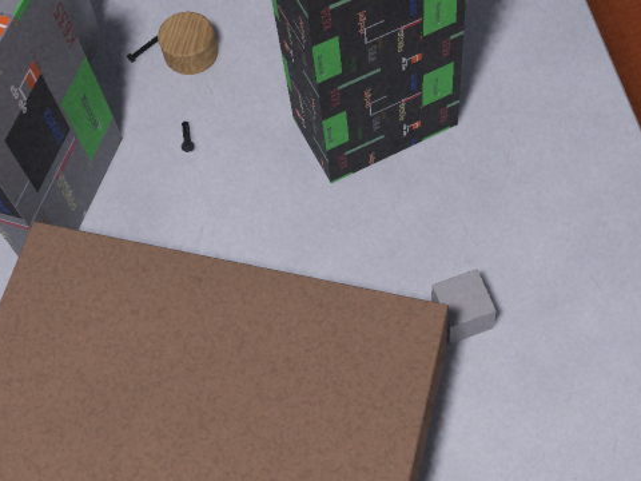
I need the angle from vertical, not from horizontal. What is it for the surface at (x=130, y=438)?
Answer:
approx. 90°
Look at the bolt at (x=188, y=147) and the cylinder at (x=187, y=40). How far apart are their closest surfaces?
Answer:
approx. 1.6 inches
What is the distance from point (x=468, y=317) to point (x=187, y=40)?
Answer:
approx. 11.1 inches
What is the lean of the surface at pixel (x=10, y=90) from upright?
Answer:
approx. 0°
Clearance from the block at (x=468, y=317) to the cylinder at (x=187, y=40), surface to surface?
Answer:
approx. 9.4 inches
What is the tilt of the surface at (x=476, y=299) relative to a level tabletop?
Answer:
approx. 0°
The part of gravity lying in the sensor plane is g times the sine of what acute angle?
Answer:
approx. 27°
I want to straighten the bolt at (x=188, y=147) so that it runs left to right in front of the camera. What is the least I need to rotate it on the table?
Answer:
approx. 82°
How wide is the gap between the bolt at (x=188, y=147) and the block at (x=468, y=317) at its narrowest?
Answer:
approx. 7.7 inches
